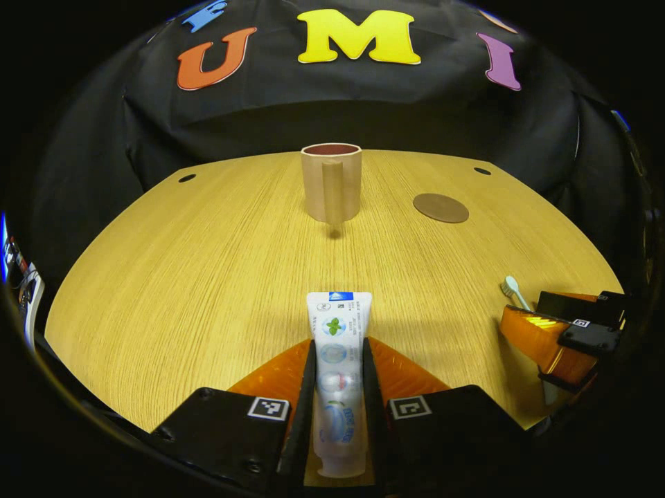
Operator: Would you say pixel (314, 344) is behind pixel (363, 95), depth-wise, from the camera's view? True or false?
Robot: false
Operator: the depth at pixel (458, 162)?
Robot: 20.1 inches
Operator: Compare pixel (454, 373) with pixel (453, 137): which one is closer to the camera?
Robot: pixel (454, 373)
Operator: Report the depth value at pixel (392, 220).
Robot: 11.1 inches
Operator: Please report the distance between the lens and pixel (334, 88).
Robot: 17.5 inches
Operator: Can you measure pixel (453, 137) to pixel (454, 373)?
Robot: 27.0 inches
